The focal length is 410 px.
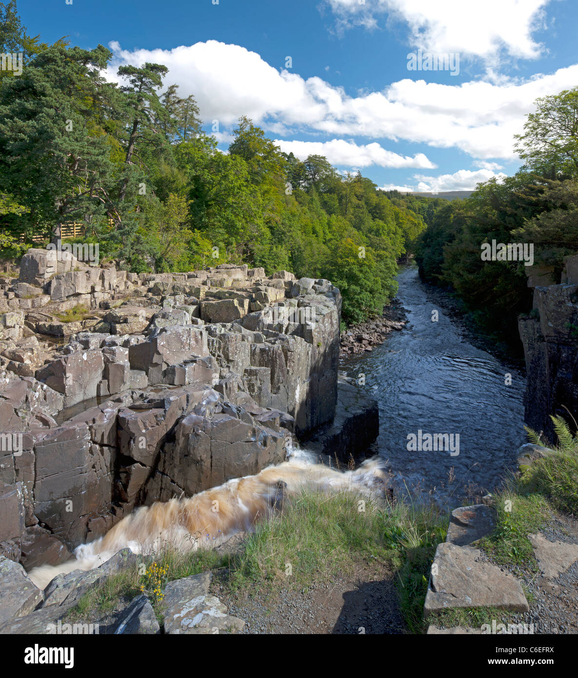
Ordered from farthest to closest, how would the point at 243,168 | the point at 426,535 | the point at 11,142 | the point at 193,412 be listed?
the point at 243,168
the point at 11,142
the point at 193,412
the point at 426,535

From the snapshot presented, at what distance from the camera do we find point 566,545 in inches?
187

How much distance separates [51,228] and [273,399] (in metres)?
21.4

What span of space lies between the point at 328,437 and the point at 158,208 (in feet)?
84.9

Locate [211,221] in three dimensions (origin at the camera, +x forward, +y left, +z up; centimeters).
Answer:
(4059, 764, 1163)

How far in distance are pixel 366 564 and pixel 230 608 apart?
1.85m

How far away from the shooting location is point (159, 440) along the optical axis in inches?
382

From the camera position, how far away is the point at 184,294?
18.9 meters

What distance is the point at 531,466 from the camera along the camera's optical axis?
678 centimetres

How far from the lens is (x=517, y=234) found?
2253 centimetres

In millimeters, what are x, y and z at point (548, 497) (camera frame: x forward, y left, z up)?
(5703, -3620, -2204)

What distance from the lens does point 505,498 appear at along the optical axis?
564cm

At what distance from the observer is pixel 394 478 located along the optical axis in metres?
14.3

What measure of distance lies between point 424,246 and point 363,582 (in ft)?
230

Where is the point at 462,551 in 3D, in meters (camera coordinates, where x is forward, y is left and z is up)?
(4.70, -1.99, -2.44)

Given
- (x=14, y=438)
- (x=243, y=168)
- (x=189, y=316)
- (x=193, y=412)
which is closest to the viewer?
(x=14, y=438)

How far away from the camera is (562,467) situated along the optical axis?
19.8ft

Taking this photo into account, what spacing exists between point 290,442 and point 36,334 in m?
10.5

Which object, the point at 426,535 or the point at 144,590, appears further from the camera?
the point at 426,535

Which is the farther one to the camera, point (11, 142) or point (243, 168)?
point (243, 168)

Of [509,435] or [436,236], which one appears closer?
[509,435]

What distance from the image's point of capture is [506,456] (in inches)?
633
